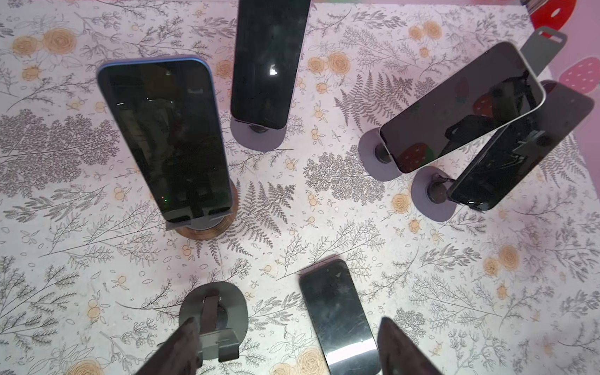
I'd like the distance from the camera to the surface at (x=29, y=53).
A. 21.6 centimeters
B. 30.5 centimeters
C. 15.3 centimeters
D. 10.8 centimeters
B. 30.5 centimeters

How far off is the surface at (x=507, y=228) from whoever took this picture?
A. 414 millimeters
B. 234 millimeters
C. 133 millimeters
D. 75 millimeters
A. 414 millimeters

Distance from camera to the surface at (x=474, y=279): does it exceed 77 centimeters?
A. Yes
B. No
B. No

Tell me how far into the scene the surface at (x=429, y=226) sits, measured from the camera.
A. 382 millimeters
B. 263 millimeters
A. 382 millimeters

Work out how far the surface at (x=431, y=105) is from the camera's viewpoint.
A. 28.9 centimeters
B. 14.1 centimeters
A. 28.9 centimeters

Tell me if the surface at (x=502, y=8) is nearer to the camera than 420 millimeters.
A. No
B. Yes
A. No

